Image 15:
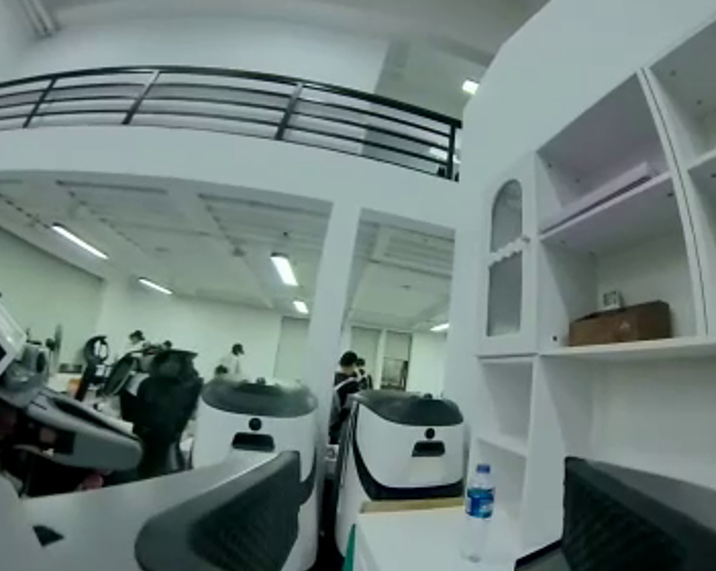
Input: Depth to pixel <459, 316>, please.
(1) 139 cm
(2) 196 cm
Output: (2) 196 cm
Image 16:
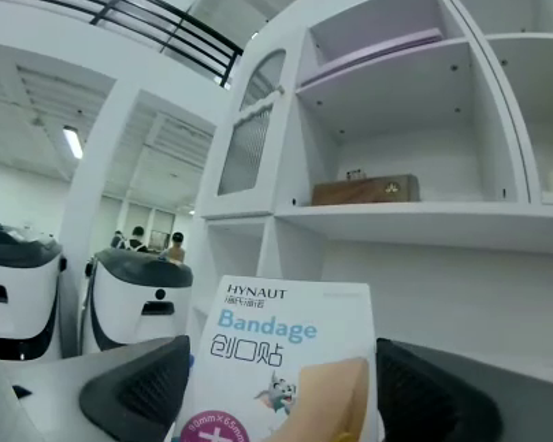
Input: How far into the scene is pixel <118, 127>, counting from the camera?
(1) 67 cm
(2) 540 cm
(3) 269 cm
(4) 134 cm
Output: (4) 134 cm
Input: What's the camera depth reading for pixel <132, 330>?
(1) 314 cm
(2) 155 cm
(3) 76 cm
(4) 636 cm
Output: (3) 76 cm
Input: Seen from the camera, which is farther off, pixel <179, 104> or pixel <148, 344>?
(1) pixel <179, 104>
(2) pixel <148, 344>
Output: (1) pixel <179, 104>
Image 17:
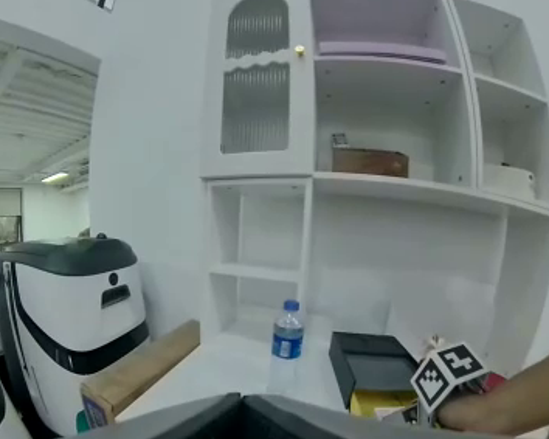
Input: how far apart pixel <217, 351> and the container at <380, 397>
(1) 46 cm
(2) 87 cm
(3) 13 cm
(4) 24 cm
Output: (1) 46 cm
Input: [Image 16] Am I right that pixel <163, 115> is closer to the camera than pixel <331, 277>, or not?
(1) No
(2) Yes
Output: (1) No
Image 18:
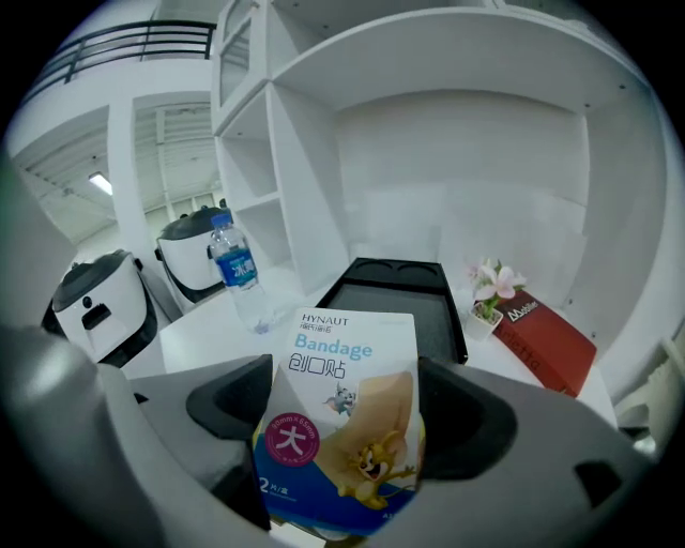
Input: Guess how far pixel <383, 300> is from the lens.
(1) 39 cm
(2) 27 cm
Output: (2) 27 cm
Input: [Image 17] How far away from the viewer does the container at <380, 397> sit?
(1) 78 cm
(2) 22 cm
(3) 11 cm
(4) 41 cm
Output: (4) 41 cm
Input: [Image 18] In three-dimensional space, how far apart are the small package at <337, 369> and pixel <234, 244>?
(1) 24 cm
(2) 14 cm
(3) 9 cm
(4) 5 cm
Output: (1) 24 cm
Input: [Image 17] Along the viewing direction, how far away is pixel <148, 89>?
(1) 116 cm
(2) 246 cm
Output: (1) 116 cm
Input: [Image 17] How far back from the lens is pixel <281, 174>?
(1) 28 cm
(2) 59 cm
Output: (2) 59 cm
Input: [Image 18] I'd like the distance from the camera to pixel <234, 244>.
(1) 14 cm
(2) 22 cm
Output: (2) 22 cm
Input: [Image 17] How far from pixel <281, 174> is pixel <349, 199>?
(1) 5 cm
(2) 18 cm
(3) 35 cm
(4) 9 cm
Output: (3) 35 cm
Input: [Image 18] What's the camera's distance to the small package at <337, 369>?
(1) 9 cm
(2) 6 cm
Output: (1) 9 cm
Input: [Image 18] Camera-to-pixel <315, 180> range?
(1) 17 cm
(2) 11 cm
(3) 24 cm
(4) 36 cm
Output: (4) 36 cm
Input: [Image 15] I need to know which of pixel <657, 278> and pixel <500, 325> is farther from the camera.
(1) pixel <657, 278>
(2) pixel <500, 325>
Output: (2) pixel <500, 325>
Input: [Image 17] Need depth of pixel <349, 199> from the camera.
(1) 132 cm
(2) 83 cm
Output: (2) 83 cm
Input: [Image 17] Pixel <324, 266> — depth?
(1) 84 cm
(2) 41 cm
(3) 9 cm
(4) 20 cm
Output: (1) 84 cm
